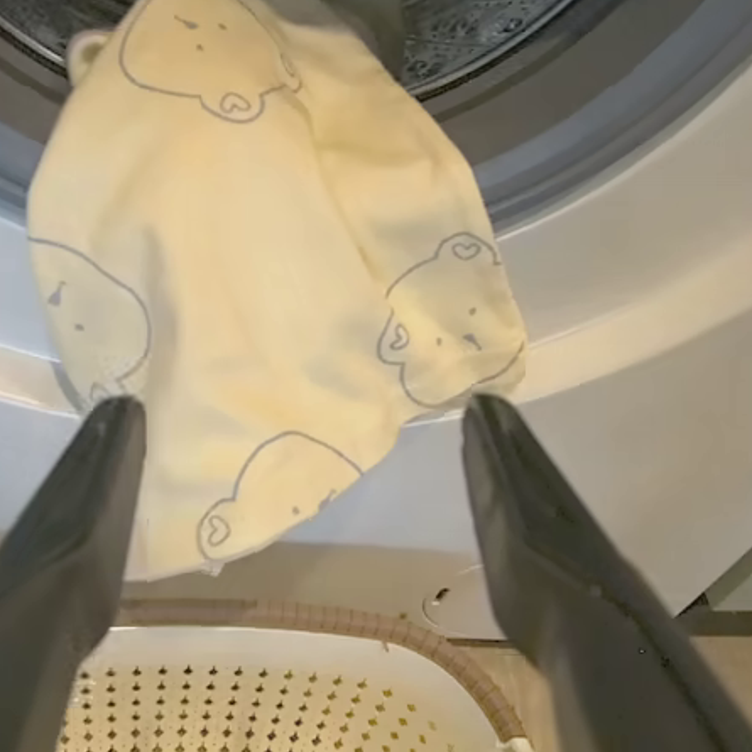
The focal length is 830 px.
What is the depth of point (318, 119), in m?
0.319
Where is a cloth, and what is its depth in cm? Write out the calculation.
Position in the image: (276, 293)
Endpoints: (44, 309), (469, 167)
Size in the image = √((469 - 44)² + (309 - 167)²) = 448 px
Physical size ≈ 15.8 cm
Distance from the camera = focal length · physical size / size in the image = 830 · 15.8 / 448 = 29.3 cm
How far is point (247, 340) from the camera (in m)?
0.282
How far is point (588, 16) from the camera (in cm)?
30.7
